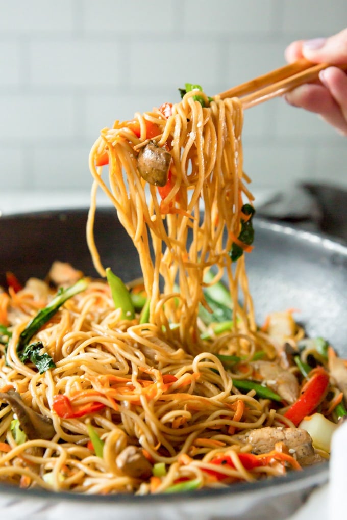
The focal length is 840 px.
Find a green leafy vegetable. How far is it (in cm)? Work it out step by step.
Position in the image: (39, 322)
Opposite edges: (23, 362), (81, 278)
Size in pixels = sqrt((81 - 23)^2 + (362 - 278)^2) = 102 px
True size: about 7.7 cm
Depth = focal length * true size / size in pixels = 840 * 7.7 / 102 = 63.4 cm
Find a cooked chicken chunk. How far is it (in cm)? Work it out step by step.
Position in the image: (286, 437)
Opposite edges: (237, 436), (322, 459)
Size in pixels = sqrt((322 - 237)^2 + (459 - 436)^2) = 88 px
True size: about 5.7 cm
Depth = focal length * true size / size in pixels = 840 * 5.7 / 88 = 54.4 cm
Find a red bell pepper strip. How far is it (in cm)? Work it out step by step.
Position in the image: (250, 462)
Opposite edges: (204, 468), (293, 458)
Size in pixels = sqrt((293 - 204)^2 + (468 - 458)^2) = 90 px
True size: about 5.5 cm
Depth = focal length * true size / size in pixels = 840 * 5.5 / 90 = 51.3 cm
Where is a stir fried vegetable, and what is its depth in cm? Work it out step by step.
Position in the image: (244, 234)
Opposite edges: (235, 261), (251, 206)
Size in pixels = sqrt((251 - 235)^2 + (261 - 206)^2) = 57 px
True size: about 4.3 cm
Depth = focal length * true size / size in pixels = 840 * 4.3 / 57 = 63.4 cm
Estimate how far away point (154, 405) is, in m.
0.55
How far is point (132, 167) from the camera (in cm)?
58.2
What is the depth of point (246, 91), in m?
0.65
